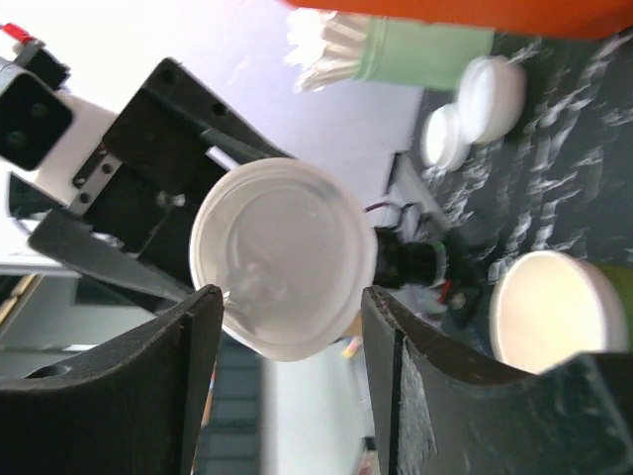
**Camera-wise, the surface at (x=445, y=435) or the surface at (x=185, y=154), which is closer?**
The surface at (x=445, y=435).

**The surface at (x=304, y=375) or the surface at (x=349, y=345), which one's closer?**
The surface at (x=349, y=345).

**Give the depth of the surface at (x=358, y=95) relative to the camera. No need to be exact.**
77cm.

**Pick the nearer of the surface at (x=291, y=399) and the surface at (x=159, y=26).**
The surface at (x=159, y=26).

